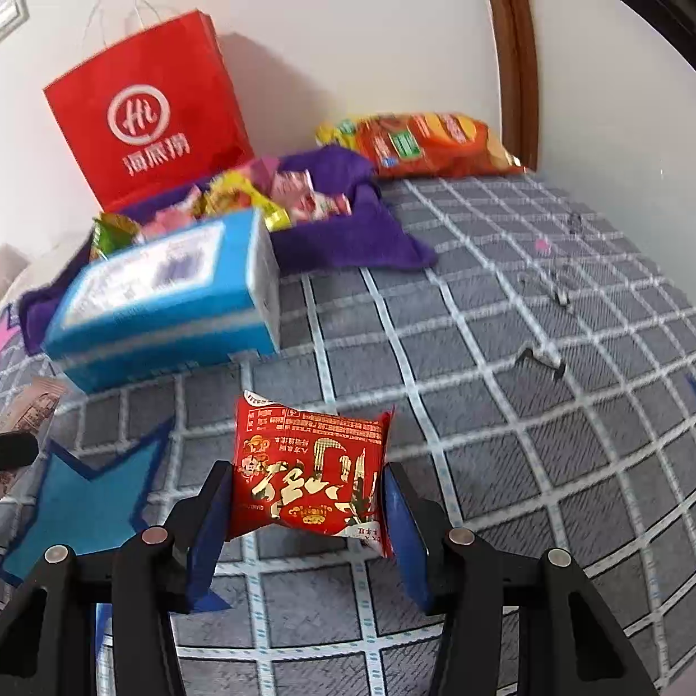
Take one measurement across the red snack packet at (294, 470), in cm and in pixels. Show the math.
Physical size ≈ 4.7 cm
Edges: (234, 464), (377, 480)
Size in the image = sqrt((377 - 234)^2 + (480 - 464)^2) = 144 px
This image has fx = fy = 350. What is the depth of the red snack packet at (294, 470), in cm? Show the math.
Depth = focal length * physical size / size in the image = 350 * 4.7 / 144 = 11.4 cm
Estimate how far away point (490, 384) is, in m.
0.159
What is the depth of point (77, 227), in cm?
49.0
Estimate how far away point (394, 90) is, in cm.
39.6
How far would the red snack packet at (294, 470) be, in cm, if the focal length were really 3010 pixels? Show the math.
Depth = focal length * physical size / size in the image = 3010 * 4.7 / 144 = 98.2 cm
